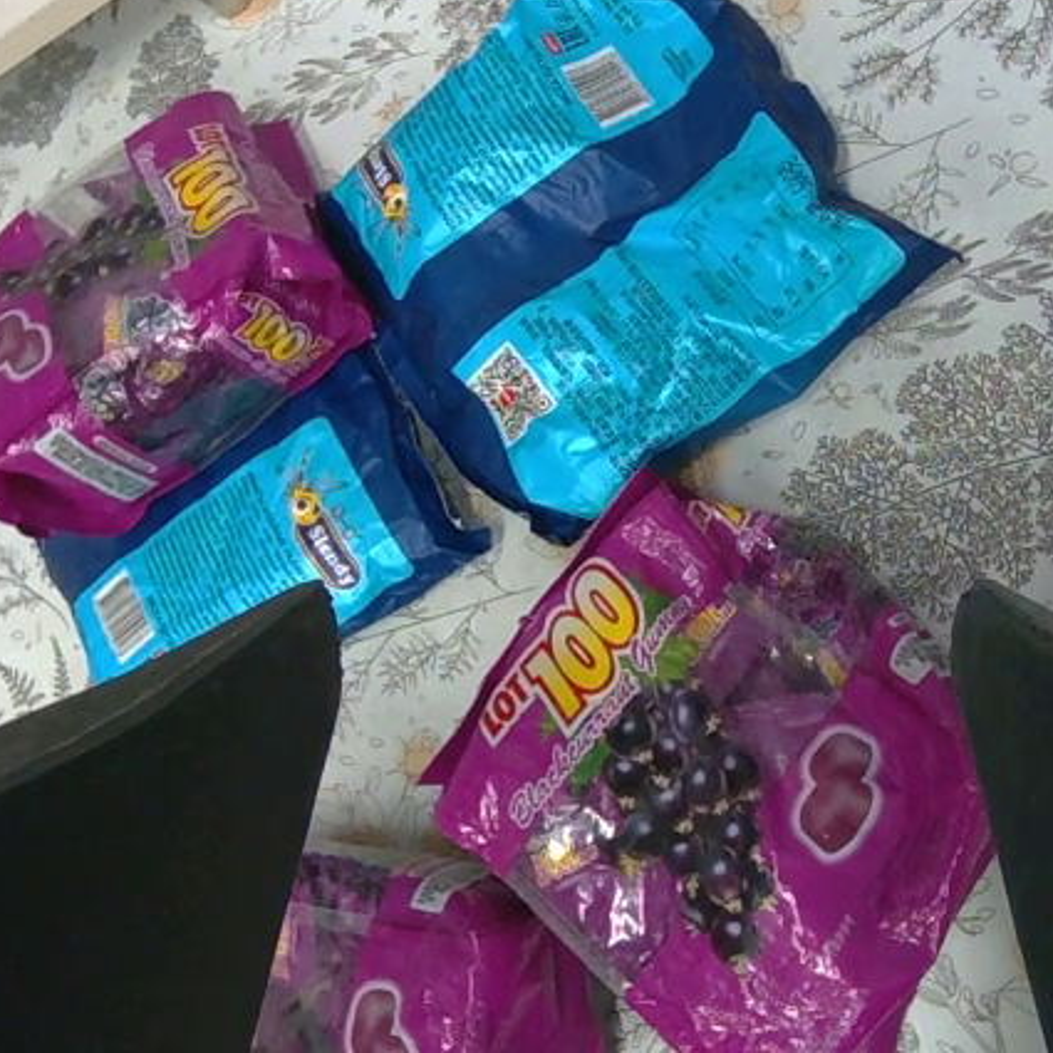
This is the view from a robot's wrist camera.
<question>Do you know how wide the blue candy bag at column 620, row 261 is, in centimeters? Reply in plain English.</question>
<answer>Edge to edge, the blue candy bag at column 620, row 261 spans 17.9 cm.</answer>
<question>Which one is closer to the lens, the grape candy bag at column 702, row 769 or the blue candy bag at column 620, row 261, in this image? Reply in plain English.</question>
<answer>Looking at the grape candy bag at column 702, row 769 and the blue candy bag at column 620, row 261, the camera sits closer to the grape candy bag.</answer>
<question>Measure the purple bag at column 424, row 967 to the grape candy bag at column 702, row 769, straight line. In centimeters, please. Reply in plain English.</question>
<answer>In the real scene, the purple bag at column 424, row 967 and the grape candy bag at column 702, row 769 are separated by 10.7 cm, point to point.</answer>
